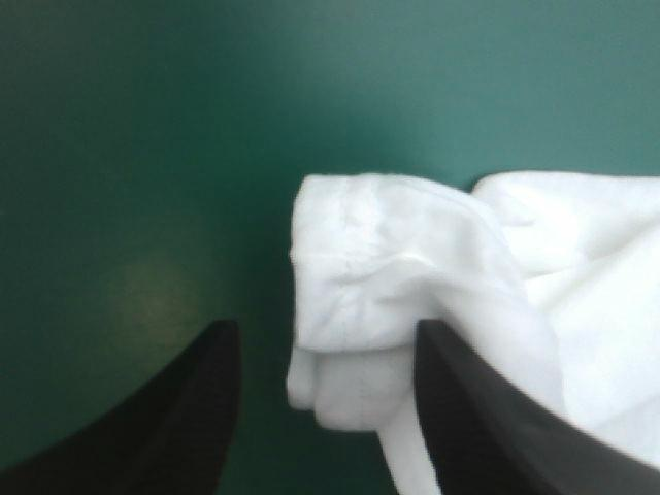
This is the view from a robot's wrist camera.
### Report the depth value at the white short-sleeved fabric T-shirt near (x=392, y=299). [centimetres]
It's 12.4cm away.

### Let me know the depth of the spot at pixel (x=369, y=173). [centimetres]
The spot at pixel (x=369, y=173) sits about 16.0cm away.

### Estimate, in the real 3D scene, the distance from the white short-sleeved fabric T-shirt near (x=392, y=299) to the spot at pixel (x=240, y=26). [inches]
About 3.7in apart.

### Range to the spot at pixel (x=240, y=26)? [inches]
The spot at pixel (x=240, y=26) sits about 6.1in away.

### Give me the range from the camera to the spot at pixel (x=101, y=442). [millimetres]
The spot at pixel (x=101, y=442) sits about 70mm away.

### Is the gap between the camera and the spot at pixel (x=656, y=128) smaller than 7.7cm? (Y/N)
N.

